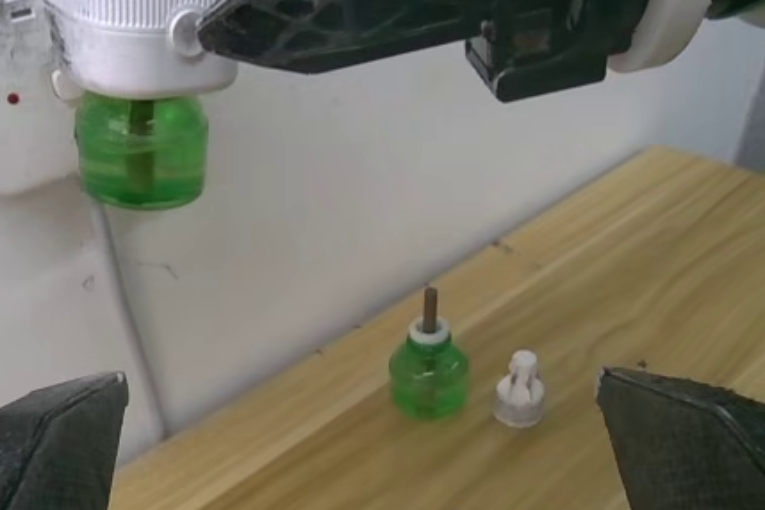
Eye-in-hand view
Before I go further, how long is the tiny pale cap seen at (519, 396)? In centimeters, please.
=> 4.1 centimeters
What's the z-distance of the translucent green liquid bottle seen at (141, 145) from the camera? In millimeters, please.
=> 207 millimeters
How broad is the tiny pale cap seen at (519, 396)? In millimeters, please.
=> 26 millimeters
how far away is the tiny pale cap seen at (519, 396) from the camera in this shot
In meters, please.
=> 0.365 meters
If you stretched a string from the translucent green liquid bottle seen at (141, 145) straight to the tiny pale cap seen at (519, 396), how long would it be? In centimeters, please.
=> 24.0 centimeters
